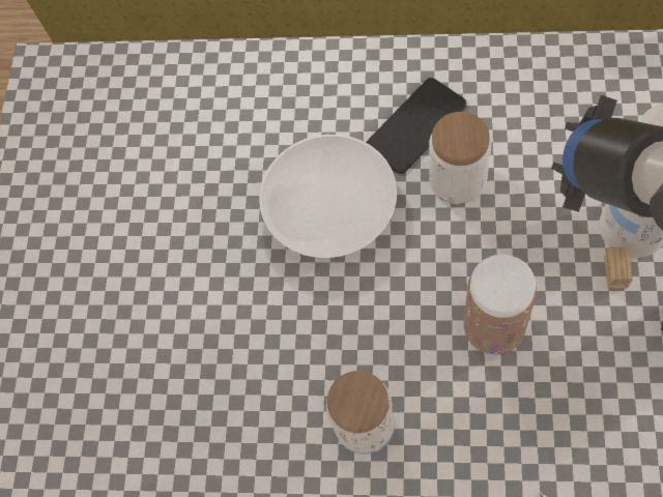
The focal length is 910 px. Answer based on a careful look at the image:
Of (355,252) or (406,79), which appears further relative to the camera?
(406,79)

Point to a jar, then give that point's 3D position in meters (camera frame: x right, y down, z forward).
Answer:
(459, 157), at (0.157, -0.112, 1.116)

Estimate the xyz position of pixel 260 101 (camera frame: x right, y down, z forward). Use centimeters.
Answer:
(-10.3, -21.2, 132.0)

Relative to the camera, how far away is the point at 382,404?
1.001 m

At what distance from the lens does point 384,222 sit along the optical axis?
1188mm

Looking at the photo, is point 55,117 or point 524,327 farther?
point 55,117

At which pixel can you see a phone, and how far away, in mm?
[414,124], 1271 mm

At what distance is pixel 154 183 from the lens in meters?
1.283

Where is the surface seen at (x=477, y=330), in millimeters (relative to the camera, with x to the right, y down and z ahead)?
(173, 98, 1078)

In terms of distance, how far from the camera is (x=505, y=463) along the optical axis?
1083 mm

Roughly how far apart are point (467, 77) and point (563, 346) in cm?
41.7

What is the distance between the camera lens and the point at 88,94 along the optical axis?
1354 mm

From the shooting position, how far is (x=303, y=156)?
1250mm

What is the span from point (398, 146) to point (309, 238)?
0.182 m

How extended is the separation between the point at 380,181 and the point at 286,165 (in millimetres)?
131

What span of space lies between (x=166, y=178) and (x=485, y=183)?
0.444 metres

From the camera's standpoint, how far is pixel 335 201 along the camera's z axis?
1.240 m

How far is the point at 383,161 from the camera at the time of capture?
121.5 centimetres

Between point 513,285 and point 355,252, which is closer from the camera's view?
point 513,285
